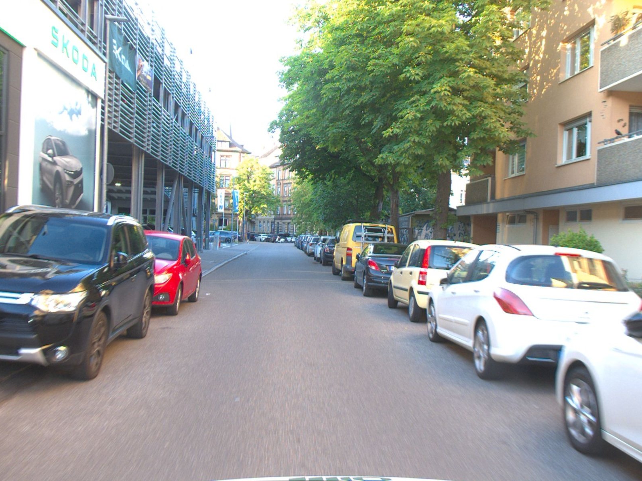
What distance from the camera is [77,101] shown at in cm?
1604

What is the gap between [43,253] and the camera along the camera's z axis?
6756 millimetres

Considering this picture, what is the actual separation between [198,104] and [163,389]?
36.4m

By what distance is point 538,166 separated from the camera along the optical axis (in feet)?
80.6

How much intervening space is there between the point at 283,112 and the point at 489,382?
31177 mm

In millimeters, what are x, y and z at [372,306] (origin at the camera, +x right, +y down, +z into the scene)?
(1147, 1393, 14513)

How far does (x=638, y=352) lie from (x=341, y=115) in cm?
2305

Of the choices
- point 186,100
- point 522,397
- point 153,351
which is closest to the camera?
point 522,397

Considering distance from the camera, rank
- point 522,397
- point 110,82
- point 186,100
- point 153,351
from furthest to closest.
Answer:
point 186,100
point 110,82
point 153,351
point 522,397

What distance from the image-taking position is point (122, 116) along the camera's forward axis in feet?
75.0

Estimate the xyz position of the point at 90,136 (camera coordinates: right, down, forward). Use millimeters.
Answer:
(-6191, -2656, 17269)

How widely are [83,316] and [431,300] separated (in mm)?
5774

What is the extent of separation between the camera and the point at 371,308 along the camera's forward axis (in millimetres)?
14105

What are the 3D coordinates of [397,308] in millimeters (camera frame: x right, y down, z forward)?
(1690, 1431, 14291)

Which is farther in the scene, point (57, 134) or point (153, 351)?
point (57, 134)

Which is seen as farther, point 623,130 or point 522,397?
point 623,130

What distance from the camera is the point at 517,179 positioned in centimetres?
2671

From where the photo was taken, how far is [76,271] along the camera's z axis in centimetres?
645

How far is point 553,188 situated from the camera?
2321 cm

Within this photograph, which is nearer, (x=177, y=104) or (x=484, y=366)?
(x=484, y=366)

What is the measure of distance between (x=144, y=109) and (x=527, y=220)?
1562 centimetres

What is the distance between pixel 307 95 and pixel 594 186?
38.6 ft

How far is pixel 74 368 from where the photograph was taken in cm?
669
